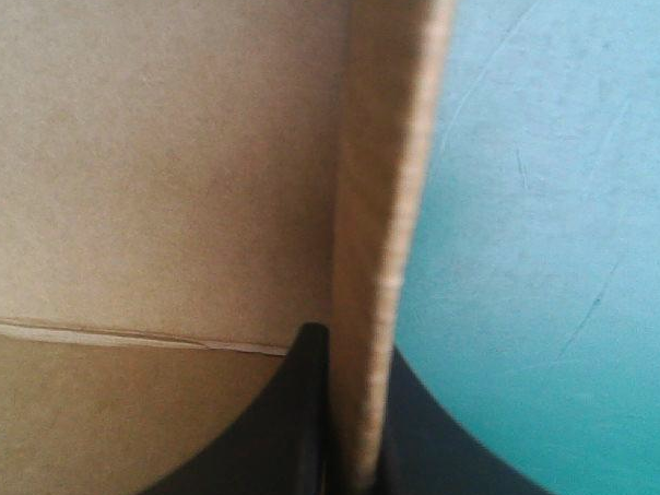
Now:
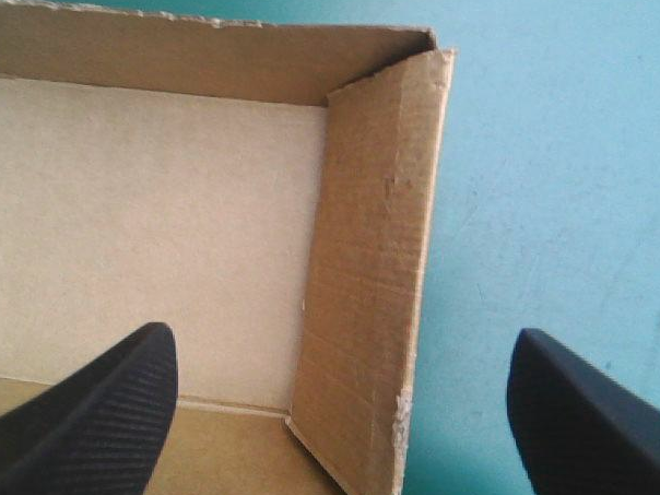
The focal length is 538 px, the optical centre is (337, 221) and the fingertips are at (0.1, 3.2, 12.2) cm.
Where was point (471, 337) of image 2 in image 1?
[498, 239]
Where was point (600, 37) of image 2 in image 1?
out of view
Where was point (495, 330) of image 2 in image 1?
[537, 228]
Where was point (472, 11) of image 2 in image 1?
out of view
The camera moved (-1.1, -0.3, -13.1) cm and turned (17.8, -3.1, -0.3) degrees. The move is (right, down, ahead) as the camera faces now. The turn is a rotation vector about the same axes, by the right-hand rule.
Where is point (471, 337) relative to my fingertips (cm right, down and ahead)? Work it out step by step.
In image 1: (498, 239)
Lens distortion: small
Without the rotation = (498, 239) rotated by (-17.8, 3.1, 0.3) degrees = (541, 417)
Shift in y = 417 - 337 = 80 px
Pixels from centre = 417 - 221 = 196 px
Depth = (focal length × move down - pixels from centre × move ahead) / shift = (538 × (-0.3) - 196 × (-13.1)) / 80 = (-161.4 - (-2567.6)) / 80 = 2406.2 / 80 = 30.1 cm
Right of the camera = (x - centre x) × depth / focal length = (471 - 337) × 30.1 / 538 = 7.5 cm
Down from the camera = (y - centre y) × depth / focal length = (337 - 221) × 30.1 / 538 = 6.5 cm
From the fingertips = (right, down, depth) - fingertips = (7.5, 6.5, 30.1) - (0.1, 3.2, 12.2) = (7.4, 3.3, 17.9) cm
Is that point where the fingertips would close? no
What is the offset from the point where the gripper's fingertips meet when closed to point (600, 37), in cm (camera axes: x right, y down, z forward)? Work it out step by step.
In image 1: out of view, so can't triangulate
Depth by eye ≈ 30.3 cm
Right of the camera ≈ 14.6 cm
Down from the camera ≈ -10.2 cm
From the fingertips = (right, down, depth) - fingertips = (14.6, -10.2, 30.3) - (0.1, 3.2, 12.2) = (14.5, -13.4, 18.1) cm
Is that point where the fingertips would close? no
